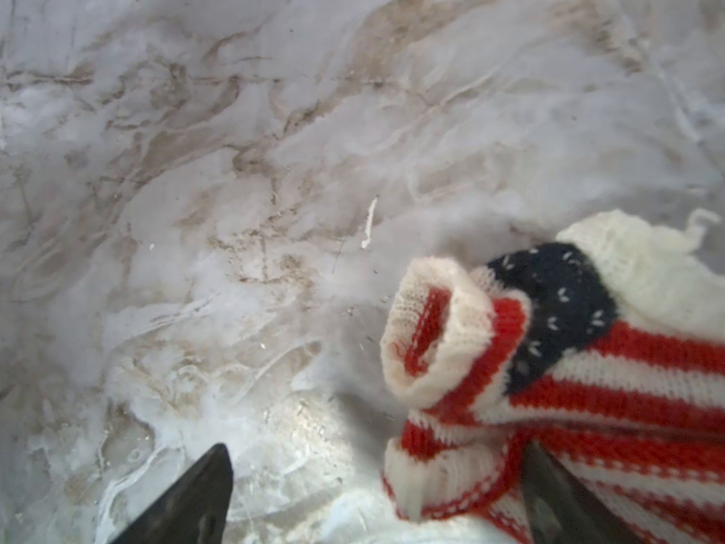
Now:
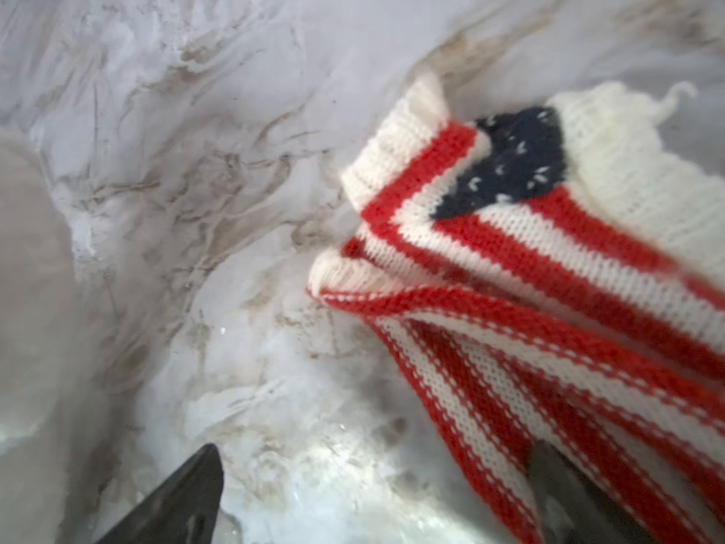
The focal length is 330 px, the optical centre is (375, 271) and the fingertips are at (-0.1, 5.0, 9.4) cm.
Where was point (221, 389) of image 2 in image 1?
[144, 304]
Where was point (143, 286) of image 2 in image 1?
[64, 191]
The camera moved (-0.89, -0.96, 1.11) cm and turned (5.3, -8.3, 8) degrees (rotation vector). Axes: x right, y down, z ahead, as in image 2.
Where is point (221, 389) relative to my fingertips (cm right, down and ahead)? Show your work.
In image 1: (144, 304)
Lens distortion: small, but non-square pixels can throw off triangulation
Depth by eye ~ 15.8 cm
Right of the camera ~ -7.4 cm
Down from the camera ~ 5.3 cm
From the fingertips = (right, down, depth) - fingertips = (-7.4, 5.3, 15.8) - (-0.1, 5.0, 9.4) = (-7.3, 0.3, 6.4) cm
Between the fingers? no
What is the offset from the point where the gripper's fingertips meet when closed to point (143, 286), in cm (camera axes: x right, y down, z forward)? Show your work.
In image 1: (64, 191)
Lens distortion: small, but non-square pixels can throw off triangulation
Depth by eye ~ 19.4 cm
Right of the camera = (x - centre x) * depth / focal length = (143 - 375) * 19.4 / 330 = -13.6 cm
Down from the camera = (y - centre y) * depth / focal length = (286 - 271) * 19.4 / 330 = 0.9 cm
From the fingertips = (right, down, depth) - fingertips = (-13.6, 0.9, 19.4) - (-0.1, 5.0, 9.4) = (-13.5, -4.1, 10.0) cm
Between the fingers? no
